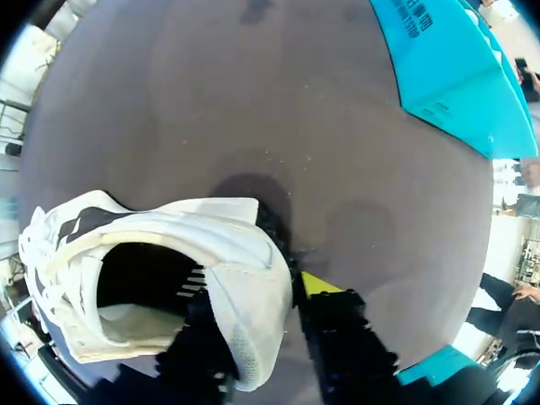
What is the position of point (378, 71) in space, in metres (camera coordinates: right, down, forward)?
(0.125, -0.154, 0.163)

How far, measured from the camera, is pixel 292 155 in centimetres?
15.9

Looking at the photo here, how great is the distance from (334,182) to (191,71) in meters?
0.172

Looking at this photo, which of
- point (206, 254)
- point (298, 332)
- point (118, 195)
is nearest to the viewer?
point (206, 254)

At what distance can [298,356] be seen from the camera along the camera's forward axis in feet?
0.552

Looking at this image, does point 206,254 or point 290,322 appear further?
point 290,322

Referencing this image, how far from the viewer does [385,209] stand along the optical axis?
169 millimetres

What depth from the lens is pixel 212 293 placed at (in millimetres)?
65

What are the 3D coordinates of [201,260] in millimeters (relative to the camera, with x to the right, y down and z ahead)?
(-28, 23, 73)

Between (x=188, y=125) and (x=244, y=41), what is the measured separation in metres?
0.109

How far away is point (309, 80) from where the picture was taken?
0.516 ft

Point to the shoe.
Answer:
[154, 280]

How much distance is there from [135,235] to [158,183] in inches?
3.50

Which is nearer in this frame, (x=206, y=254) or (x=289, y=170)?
(x=206, y=254)

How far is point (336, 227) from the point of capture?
0.165 meters

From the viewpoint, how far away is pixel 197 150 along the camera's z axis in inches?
5.97

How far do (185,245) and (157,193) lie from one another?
10.1 cm

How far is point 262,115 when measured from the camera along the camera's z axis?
0.155 m
